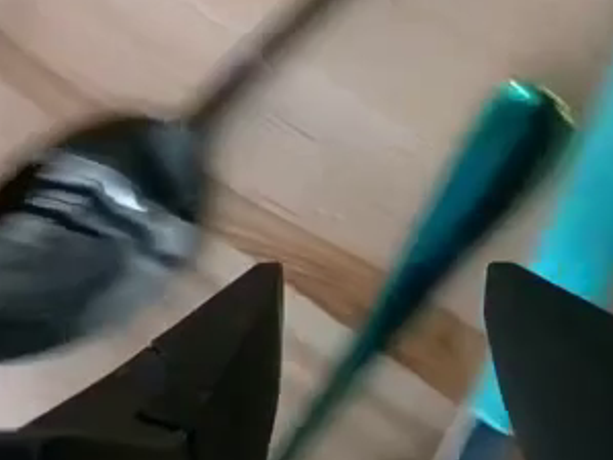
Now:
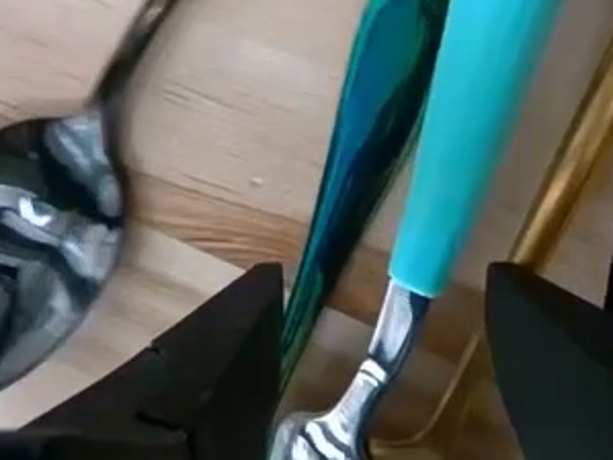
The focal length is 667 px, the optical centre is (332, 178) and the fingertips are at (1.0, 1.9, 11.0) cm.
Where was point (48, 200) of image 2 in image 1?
[135, 188]
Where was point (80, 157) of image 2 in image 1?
[171, 158]
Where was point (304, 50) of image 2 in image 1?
[402, 116]
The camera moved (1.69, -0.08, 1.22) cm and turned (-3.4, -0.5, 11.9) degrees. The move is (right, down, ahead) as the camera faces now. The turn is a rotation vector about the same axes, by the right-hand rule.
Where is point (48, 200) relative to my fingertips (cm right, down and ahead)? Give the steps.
Same point in image 1: (135, 188)
Lens distortion: small
Corrected for the turn = (135, 188) rotated by (3.4, 0.5, -11.9) degrees = (144, 188)
Parallax in x = 144 - 48 = 96 px
Pixels from centre = 144 - 332 = -188 px
Depth = (focal length * move right - pixels from centre * move ahead) / parallax = (667 * 1.69 - (-188) * 1.22) / 96 = (1127.23 - (-229.36)) / 96 = 1356.59 / 96 = 14.1 cm
Right of the camera = (x - centre x) * depth / focal length = (48 - 332) * 14.1 / 667 = -6.0 cm
Down from the camera = (y - centre y) * depth / focal length = (200 - 178) * 14.1 / 667 = 0.5 cm
From the fingertips = (right, down, depth) - fingertips = (-6.0, 0.5, 14.1) - (1.0, 1.9, 11.0) = (-7.0, -1.4, 3.1) cm
Is that point where the fingertips would close? no
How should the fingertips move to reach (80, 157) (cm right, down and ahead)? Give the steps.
Same point in image 1: (171, 158)
Lens distortion: small
Corrected for the turn = (171, 158) rotated by (3.4, 0.5, -11.9) degrees = (172, 152)
Parallax in x = 172 - 80 = 92 px
Pixels from centre = 172 - 332 = -160 px
Depth = (focal length * move right - pixels from centre * move ahead) / parallax = (667 * 1.69 - (-160) * 1.22) / 92 = (1127.23 - (-195.2)) / 92 = 1322.43 / 92 = 14.4 cm
Right of the camera = (x - centre x) * depth / focal length = (80 - 332) * 14.4 / 667 = -5.4 cm
Down from the camera = (y - centre y) * depth / focal length = (157 - 178) * 14.4 / 667 = -0.5 cm
From the fingertips = (right, down, depth) - fingertips = (-5.4, -0.5, 14.4) - (1.0, 1.9, 11.0) = (-6.4, -2.4, 3.4) cm
Is that point where the fingertips would close? no
